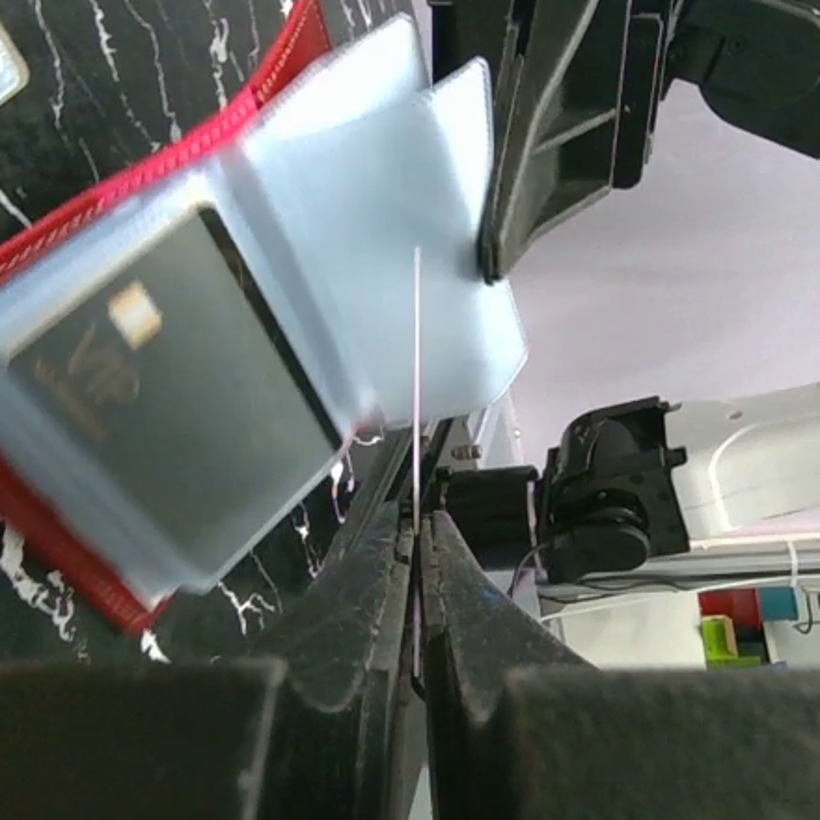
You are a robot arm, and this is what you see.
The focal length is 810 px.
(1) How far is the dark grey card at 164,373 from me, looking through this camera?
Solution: 18 centimetres.
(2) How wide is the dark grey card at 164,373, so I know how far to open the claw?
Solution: 5 centimetres.
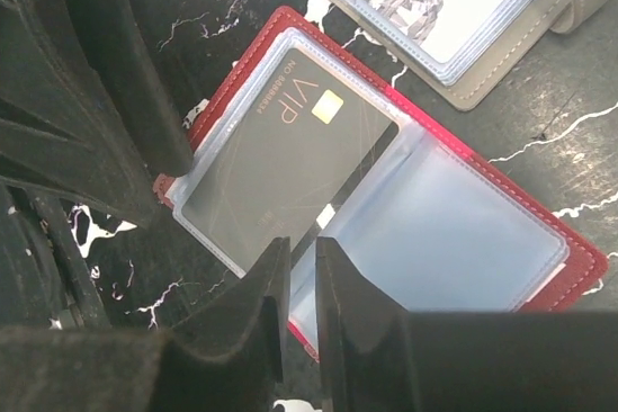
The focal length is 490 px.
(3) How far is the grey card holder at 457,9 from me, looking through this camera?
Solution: 17 centimetres.
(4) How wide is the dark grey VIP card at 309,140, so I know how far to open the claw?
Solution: 5 centimetres.
